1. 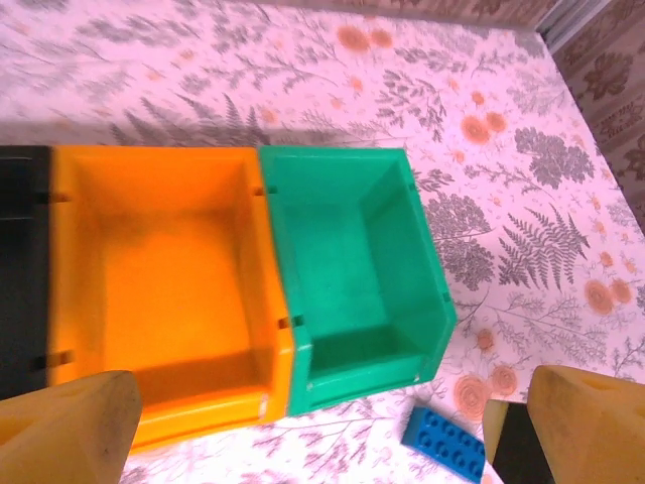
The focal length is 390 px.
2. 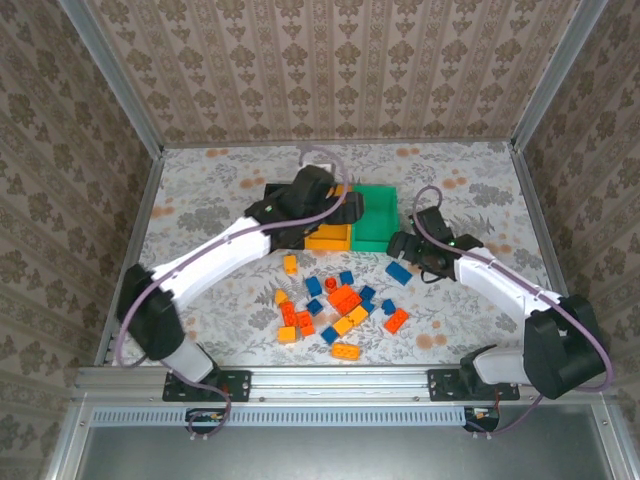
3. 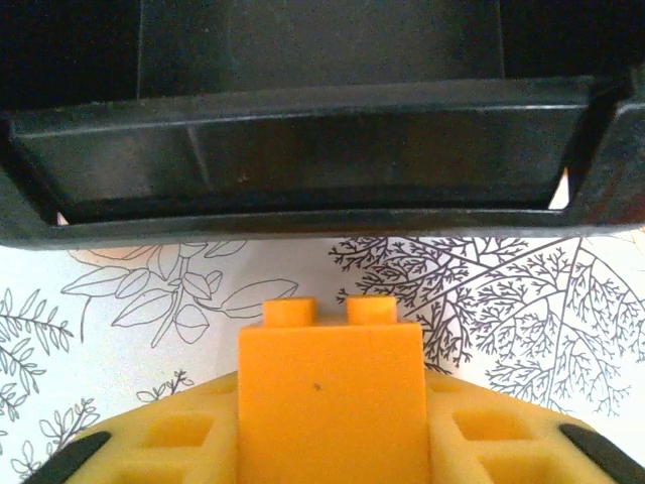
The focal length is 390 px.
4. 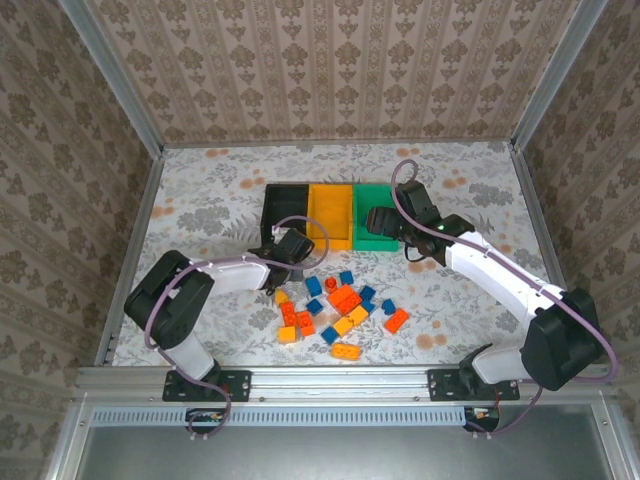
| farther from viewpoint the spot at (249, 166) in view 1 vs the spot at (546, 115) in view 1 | the spot at (546, 115) in view 1 |
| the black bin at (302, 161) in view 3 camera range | 6.3 cm |
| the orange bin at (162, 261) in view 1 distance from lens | 29.7 cm |
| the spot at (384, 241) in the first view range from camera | 34.4 cm |
